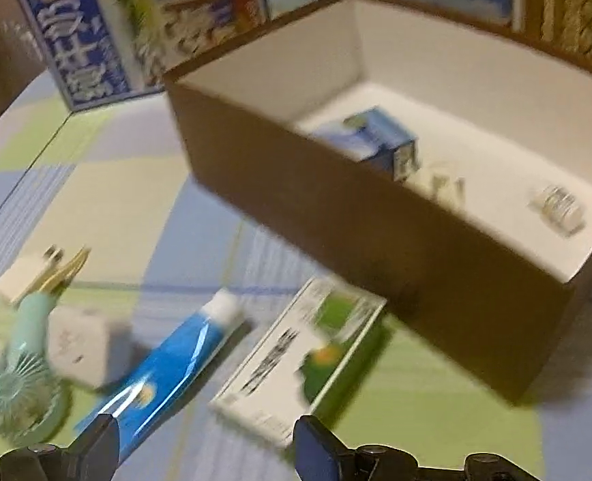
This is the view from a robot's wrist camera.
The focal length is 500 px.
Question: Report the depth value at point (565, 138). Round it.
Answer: 0.41 m

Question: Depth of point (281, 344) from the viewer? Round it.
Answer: 0.30 m

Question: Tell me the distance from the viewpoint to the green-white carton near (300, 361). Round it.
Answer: 0.29 m

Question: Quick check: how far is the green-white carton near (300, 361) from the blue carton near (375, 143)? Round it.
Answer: 0.20 m

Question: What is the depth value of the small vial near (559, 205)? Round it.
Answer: 0.37 m

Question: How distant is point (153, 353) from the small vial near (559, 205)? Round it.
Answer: 0.33 m

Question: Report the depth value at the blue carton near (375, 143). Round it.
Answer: 0.42 m

